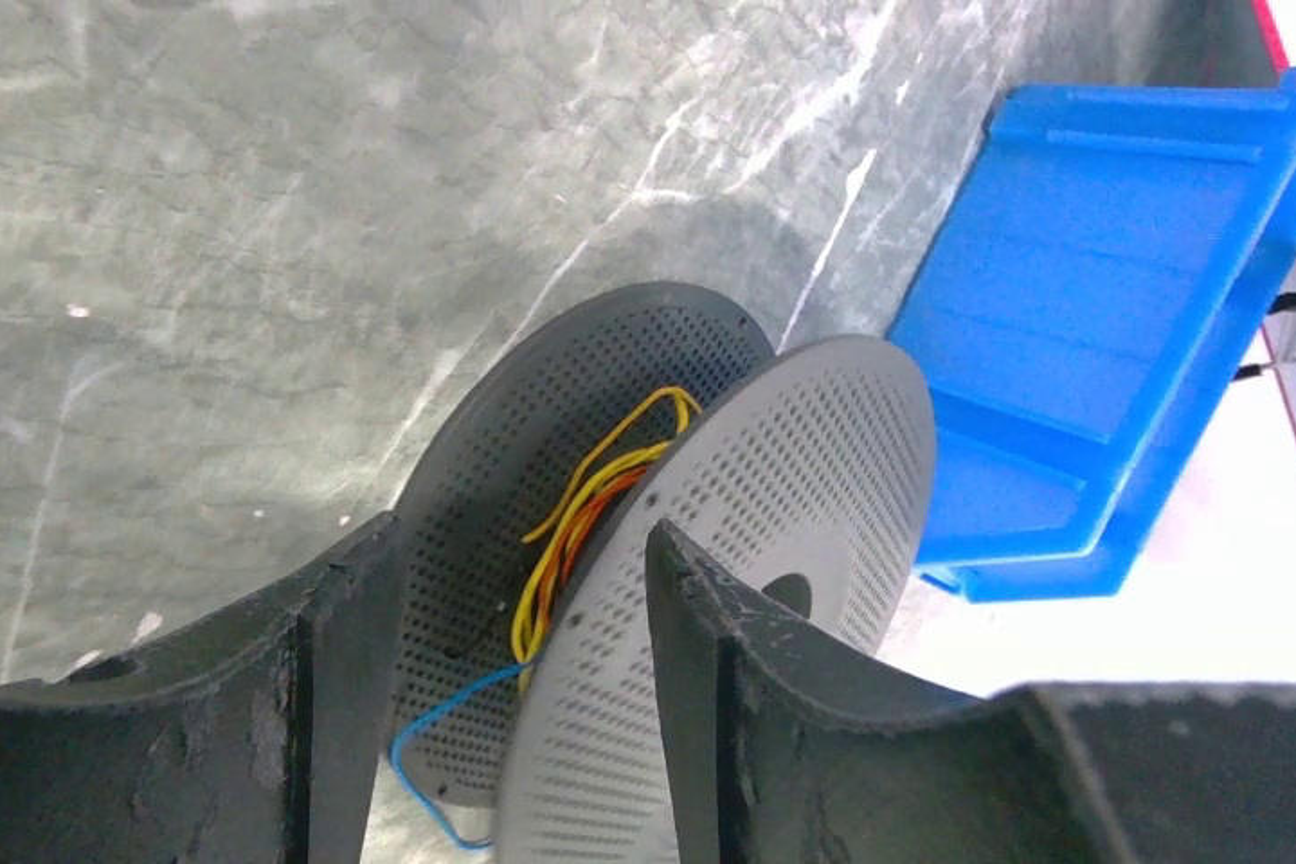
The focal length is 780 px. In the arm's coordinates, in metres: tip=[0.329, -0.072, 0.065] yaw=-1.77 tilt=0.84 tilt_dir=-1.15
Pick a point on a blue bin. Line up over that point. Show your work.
Blue bin: pixel (1107, 261)
Where the gripper would land: (367, 427)
Offset right in the image: about 0.278 m
Offset up in the image: about 0.014 m
Image right, in the arm's axes = (cos(yaw), sin(yaw)) = (cos(-1.77), sin(-1.77)) = (-0.198, -0.980)
Image up, in the arm's axes = (-sin(yaw), cos(yaw)) = (0.980, -0.198)
Move = offset right * image right + offset up * image up = 0.278 * (-0.198, -0.980) + 0.014 * (0.980, -0.198) = (-0.041, -0.275) m
New position = tip + move = (0.329, -0.072) + (-0.041, -0.275) = (0.288, -0.347) m
Length of the move = sqrt((-0.041)^2 + (-0.275)^2) = 0.278 m
Lined up to begin with (within 0.02 m)? 0.278 >= 0.02, so no
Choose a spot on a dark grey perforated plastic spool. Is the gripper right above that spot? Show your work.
Dark grey perforated plastic spool: pixel (791, 481)
Where the gripper would land: (367, 427)
Offset right in the image: about 0.085 m
Offset up in the image: about -0.017 m
Image right, in the arm's axes = (cos(yaw), sin(yaw)) = (cos(-1.77), sin(-1.77)) = (-0.198, -0.980)
Image up, in the arm's axes = (-sin(yaw), cos(yaw)) = (0.980, -0.198)
Move = offset right * image right + offset up * image up = 0.085 * (-0.198, -0.980) + (-0.017) * (0.980, -0.198) = (-0.033, -0.080) m
New position = tip + move = (0.329, -0.072) + (-0.033, -0.080) = (0.296, -0.152) m
Length of the move = sqrt((-0.033)^2 + (-0.080)^2) = 0.087 m
Lined up (within 0.02 m)? 0.087 >= 0.02, so no
